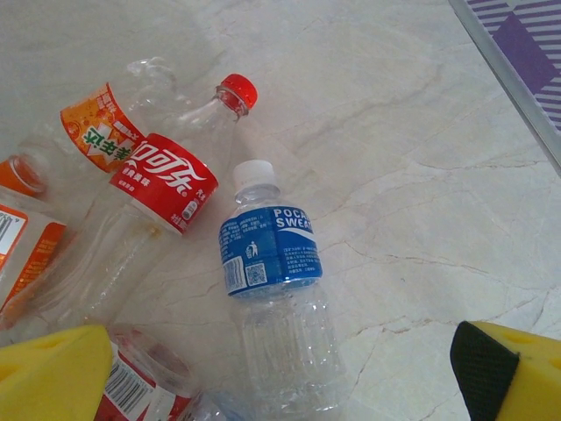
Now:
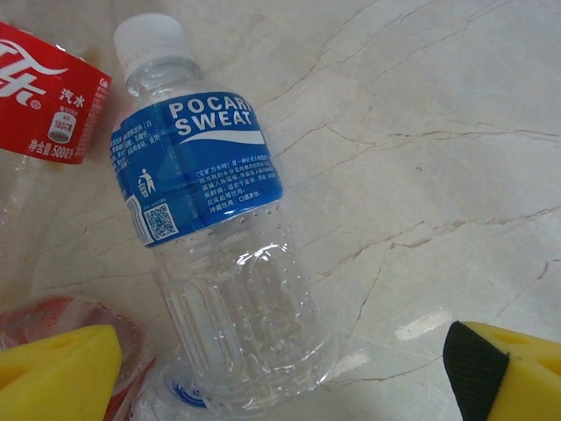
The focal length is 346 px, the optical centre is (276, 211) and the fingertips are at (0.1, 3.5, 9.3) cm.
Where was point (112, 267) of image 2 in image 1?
[175, 315]
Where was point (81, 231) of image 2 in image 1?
[159, 284]
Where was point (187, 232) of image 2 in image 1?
[272, 283]
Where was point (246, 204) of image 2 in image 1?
[307, 273]
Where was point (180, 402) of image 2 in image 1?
out of view
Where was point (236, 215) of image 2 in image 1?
[301, 278]
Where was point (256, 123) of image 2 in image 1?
[312, 230]
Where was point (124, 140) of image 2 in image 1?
[240, 224]
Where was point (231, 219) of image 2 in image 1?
[298, 280]
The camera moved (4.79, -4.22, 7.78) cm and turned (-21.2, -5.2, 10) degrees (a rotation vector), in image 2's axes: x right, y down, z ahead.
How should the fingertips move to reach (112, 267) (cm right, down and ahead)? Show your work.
Match in image 1: (175, 315)
Lens distortion: small
With the camera's turn undone = (175, 315) rotated by (21.2, 5.2, -10) degrees = (220, 196)
Shift in x = 220 - 112 = 108 px
Pixels from centre = 220 - 276 = -56 px
Depth = (focal length * move right - pixels from centre * move ahead) / shift = (346 * 4.79 - (-56) * 7.78) / 108 = (1657.34 - (-435.68)) / 108 = 2093.02 / 108 = 19.4 cm
Right of the camera = (x - centre x) * depth / focal length = (112 - 276) * 19.4 / 346 = -9.2 cm
Down from the camera = (y - centre y) * depth / focal length = (267 - 211) * 19.4 / 346 = 3.1 cm
Offset = (right, down, depth) - fingertips = (-9.2, 3.1, 19.4) - (0.1, 3.5, 9.3) = (-9.3, -0.4, 10.1) cm
Between the fingers? no
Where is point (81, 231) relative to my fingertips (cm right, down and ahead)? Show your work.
Match in image 1: (159, 284)
Lens distortion: small
With the camera's turn undone = (159, 284) rotated by (21.2, 5.2, -10) degrees = (198, 171)
Shift in x = 198 - 81 = 117 px
Pixels from centre = 198 - 276 = -78 px
Depth = (focal length * move right - pixels from centre * move ahead) / shift = (346 * 4.79 - (-78) * 7.78) / 117 = (1657.34 - (-606.84)) / 117 = 2264.18 / 117 = 19.4 cm
Right of the camera = (x - centre x) * depth / focal length = (81 - 276) * 19.4 / 346 = -10.9 cm
Down from the camera = (y - centre y) * depth / focal length = (231 - 211) * 19.4 / 346 = 1.1 cm
Offset = (right, down, depth) - fingertips = (-10.9, 1.1, 19.4) - (0.1, 3.5, 9.3) = (-11.0, -2.4, 10.1) cm
Between the fingers? no
